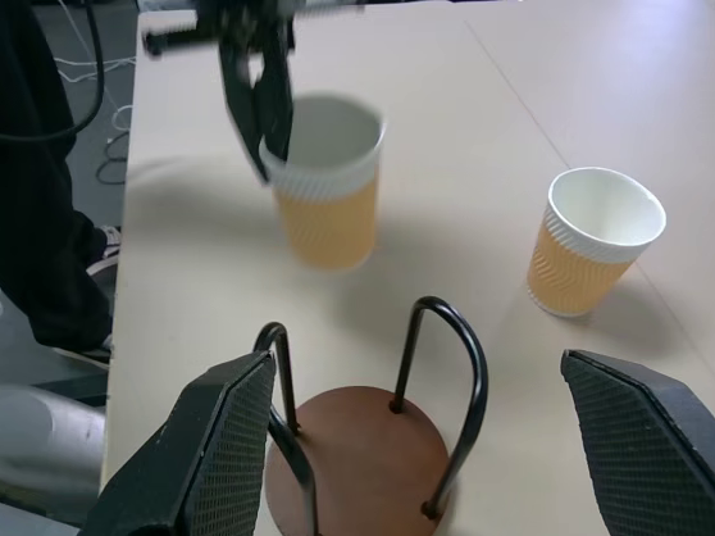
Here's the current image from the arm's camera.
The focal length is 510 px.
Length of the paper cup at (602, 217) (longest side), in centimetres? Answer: 10.1
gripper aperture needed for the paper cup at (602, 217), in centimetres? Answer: 6.5
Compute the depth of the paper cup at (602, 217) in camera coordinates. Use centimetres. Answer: 35.1
